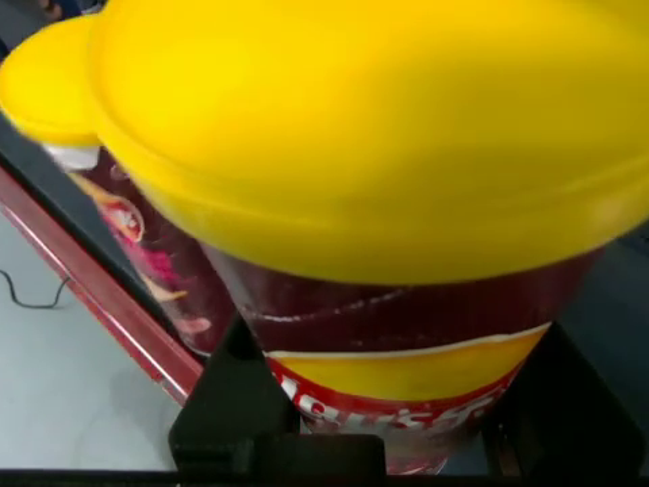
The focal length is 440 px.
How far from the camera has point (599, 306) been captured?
0.338 m

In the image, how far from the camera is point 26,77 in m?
0.160

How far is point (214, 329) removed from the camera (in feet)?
0.869

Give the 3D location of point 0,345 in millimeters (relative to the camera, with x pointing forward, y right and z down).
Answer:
(1393, -985, 312)

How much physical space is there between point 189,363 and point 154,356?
3.3 cm

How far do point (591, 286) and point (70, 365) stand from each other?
4.670ft

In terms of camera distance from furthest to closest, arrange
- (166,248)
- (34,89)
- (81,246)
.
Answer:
(81,246) → (166,248) → (34,89)

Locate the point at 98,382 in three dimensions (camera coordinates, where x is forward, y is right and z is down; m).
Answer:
(1.311, -0.653, 0.401)

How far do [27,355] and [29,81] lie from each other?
1499 mm

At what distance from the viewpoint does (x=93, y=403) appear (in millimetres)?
1282

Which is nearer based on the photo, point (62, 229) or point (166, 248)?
point (166, 248)

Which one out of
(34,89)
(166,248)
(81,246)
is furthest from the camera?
(81,246)

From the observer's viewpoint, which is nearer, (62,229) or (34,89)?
(34,89)

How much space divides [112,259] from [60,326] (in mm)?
1244

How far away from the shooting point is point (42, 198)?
1.361 feet

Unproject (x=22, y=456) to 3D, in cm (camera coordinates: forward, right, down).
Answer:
(123.2, -81.4, 57.5)

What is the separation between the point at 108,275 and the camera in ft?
1.190

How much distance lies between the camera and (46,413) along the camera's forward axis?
128.1cm

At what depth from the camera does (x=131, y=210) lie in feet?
0.599

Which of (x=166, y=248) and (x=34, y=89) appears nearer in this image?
(x=34, y=89)

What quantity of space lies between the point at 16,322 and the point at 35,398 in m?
0.266

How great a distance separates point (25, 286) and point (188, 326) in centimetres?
152.1

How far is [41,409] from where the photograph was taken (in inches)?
50.73
